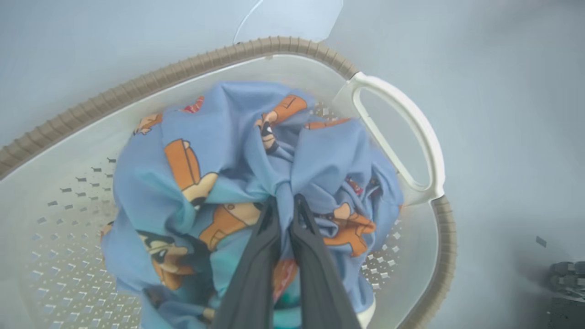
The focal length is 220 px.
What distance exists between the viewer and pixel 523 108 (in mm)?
358

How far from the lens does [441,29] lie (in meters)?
0.379

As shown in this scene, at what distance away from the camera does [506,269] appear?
0.950 feet

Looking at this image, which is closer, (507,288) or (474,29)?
(507,288)

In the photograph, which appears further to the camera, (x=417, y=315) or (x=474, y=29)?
(x=474, y=29)

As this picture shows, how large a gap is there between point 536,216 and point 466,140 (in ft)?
0.500

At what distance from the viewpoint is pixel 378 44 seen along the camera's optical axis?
0.355 metres

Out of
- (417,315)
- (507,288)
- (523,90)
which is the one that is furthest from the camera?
(523,90)

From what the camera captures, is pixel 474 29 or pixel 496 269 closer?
pixel 496 269

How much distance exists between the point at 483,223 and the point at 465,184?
0.057 m

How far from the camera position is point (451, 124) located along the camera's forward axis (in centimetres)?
33.3

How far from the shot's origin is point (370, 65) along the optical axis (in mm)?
342

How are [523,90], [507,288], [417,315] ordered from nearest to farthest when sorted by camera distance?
1. [417,315]
2. [507,288]
3. [523,90]

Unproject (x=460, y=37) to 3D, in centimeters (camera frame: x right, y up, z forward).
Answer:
(29.6, 21.0, 37.9)

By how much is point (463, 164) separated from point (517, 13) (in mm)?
369

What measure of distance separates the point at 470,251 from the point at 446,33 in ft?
1.156

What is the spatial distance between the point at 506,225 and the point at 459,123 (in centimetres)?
15.9

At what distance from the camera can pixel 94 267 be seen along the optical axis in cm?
15.5

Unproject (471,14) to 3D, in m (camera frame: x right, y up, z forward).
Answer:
(0.334, 0.266, 0.396)

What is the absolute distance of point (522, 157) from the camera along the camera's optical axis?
1.095 ft

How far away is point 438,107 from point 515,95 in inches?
6.35

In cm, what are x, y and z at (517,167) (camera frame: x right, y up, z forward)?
(34.5, -1.3, 32.9)

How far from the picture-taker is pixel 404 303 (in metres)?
0.186
